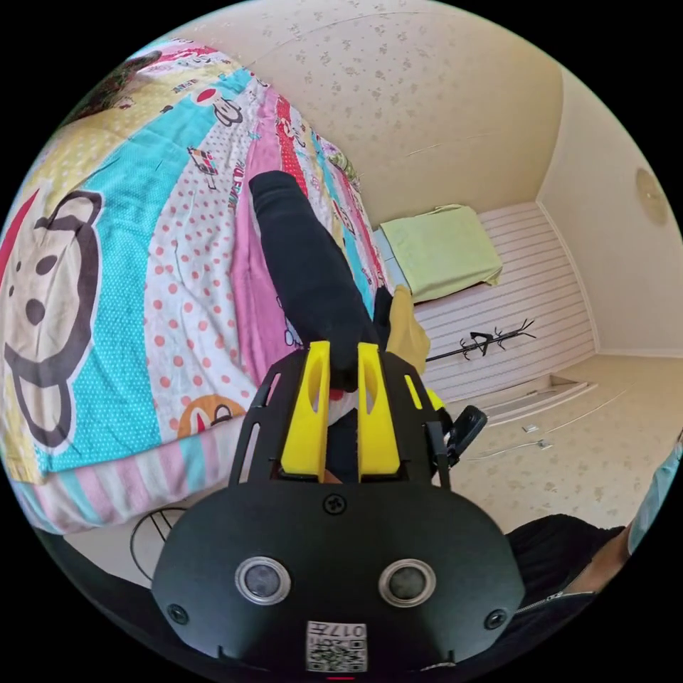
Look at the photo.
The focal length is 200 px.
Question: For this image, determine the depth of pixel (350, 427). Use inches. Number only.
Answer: 19

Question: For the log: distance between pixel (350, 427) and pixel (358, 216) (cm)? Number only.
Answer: 133

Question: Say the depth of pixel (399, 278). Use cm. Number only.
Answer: 232

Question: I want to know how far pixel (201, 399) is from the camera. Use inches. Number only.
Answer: 6

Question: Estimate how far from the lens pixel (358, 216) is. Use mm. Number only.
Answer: 1213

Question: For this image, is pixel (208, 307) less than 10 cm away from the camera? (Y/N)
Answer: N.

